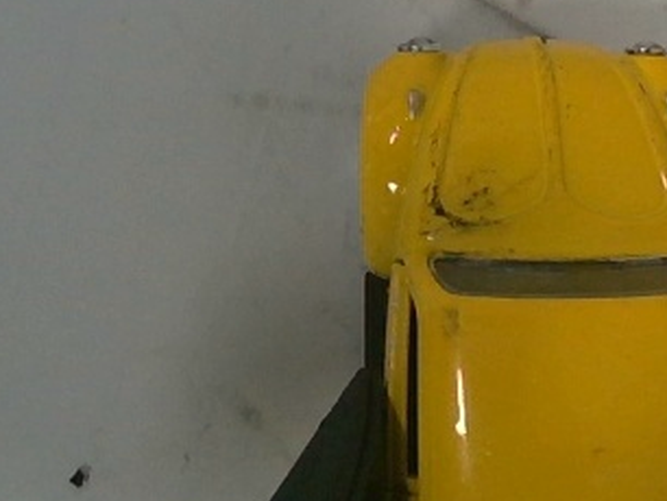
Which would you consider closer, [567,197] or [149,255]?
[567,197]

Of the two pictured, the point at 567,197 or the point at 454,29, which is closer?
the point at 567,197

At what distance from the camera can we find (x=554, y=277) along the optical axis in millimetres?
88

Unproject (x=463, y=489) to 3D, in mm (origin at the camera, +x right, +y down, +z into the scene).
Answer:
(12, 21, 79)

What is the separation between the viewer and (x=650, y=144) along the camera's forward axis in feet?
0.324

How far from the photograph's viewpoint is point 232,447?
0.121 metres

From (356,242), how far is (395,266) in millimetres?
31

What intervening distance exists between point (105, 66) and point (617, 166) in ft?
0.263

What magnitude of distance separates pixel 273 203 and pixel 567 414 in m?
0.062

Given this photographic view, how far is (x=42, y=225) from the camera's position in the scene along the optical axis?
0.130 meters

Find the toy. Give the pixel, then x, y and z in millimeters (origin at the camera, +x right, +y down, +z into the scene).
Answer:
(559, 377), at (21, 12, 81)

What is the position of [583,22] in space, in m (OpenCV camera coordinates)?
(0.041, -0.037, 0.136)

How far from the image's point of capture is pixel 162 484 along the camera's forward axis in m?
0.121

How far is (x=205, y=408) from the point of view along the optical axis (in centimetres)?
12.2

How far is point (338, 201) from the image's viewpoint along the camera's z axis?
0.129 m

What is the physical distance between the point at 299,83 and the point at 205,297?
1.39 inches

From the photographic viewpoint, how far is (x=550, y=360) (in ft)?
0.268

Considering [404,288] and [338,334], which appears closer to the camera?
[404,288]
